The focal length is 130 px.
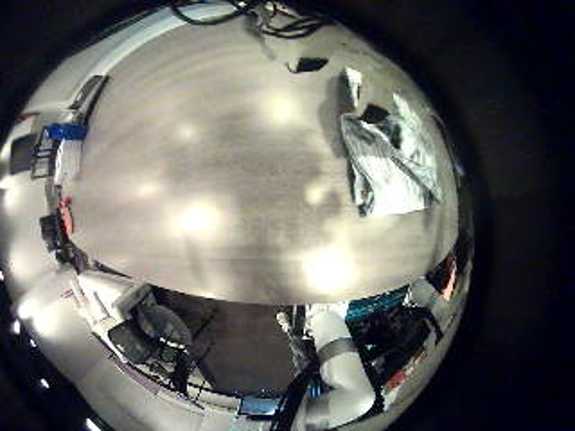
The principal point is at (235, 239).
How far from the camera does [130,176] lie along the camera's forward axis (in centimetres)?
25.0

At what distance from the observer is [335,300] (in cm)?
21.8

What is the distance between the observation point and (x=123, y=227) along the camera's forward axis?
0.294 metres

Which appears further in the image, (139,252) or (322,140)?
(139,252)

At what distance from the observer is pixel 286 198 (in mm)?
195

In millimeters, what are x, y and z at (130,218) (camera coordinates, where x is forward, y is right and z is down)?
(279, -256, -52)

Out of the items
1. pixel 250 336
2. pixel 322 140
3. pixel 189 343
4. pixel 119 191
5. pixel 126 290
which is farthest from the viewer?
pixel 250 336

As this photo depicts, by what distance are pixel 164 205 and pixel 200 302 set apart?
4.447 ft

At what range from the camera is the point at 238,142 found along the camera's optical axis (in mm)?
187

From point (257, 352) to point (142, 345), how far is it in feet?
4.547

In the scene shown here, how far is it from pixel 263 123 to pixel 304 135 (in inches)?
2.68

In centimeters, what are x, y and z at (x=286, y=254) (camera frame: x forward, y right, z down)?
(21.8, 8.9, 2.6)

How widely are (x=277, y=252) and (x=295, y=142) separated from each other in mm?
181

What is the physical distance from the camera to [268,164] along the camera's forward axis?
7.36 inches

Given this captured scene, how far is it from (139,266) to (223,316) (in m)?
1.297

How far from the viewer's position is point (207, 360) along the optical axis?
67.44 inches

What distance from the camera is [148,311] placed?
3.120 feet

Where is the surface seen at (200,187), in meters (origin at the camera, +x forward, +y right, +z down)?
(0.221, -0.058, -0.089)

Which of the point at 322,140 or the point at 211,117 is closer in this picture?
the point at 322,140

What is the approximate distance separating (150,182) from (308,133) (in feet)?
1.006

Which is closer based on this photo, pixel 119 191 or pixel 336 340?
pixel 336 340

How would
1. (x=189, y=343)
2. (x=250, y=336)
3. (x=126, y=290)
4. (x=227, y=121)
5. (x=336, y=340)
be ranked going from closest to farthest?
1. (x=227, y=121)
2. (x=336, y=340)
3. (x=189, y=343)
4. (x=126, y=290)
5. (x=250, y=336)

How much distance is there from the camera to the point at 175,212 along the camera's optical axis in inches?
9.66
